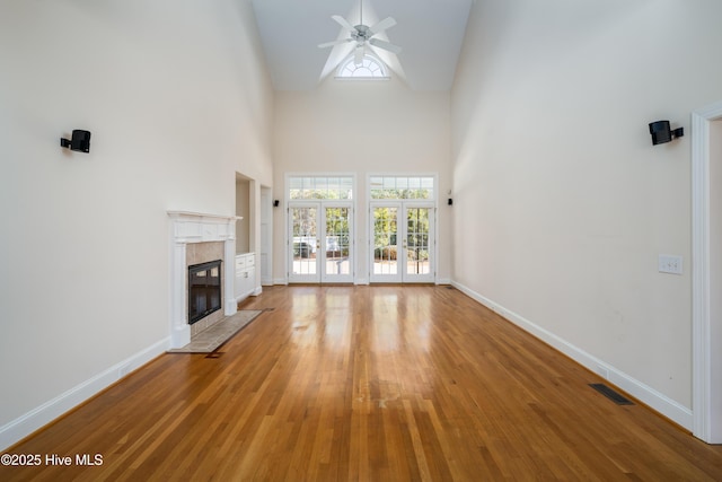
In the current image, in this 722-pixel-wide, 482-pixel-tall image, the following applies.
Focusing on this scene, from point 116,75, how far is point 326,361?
3.03m

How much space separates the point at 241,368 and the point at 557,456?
2436 mm

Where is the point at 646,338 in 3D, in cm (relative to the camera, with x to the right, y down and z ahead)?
(202, 69, 238)

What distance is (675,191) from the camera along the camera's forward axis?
216 centimetres

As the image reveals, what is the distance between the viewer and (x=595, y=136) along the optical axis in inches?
113

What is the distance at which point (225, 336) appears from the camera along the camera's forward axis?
153 inches

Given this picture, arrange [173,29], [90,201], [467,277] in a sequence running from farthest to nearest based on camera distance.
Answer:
[467,277], [173,29], [90,201]

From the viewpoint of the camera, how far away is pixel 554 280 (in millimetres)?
3498

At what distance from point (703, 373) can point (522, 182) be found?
267 cm

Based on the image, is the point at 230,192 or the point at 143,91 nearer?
the point at 143,91

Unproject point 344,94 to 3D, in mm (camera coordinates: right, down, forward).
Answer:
(-376, -3374, 7742)

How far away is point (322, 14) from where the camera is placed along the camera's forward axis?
636cm

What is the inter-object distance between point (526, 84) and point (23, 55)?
4587mm

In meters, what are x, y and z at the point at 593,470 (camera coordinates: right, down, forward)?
(1.18, 1.16, 1.70)

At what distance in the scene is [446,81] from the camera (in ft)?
24.8

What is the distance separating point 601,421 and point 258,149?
644 centimetres

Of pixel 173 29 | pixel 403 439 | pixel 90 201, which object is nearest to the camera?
pixel 403 439

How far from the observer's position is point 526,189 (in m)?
4.09

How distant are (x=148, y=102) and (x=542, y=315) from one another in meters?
4.58

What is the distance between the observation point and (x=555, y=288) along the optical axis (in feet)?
11.4

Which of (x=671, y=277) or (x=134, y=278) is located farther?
(x=134, y=278)

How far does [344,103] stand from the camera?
7.75 meters
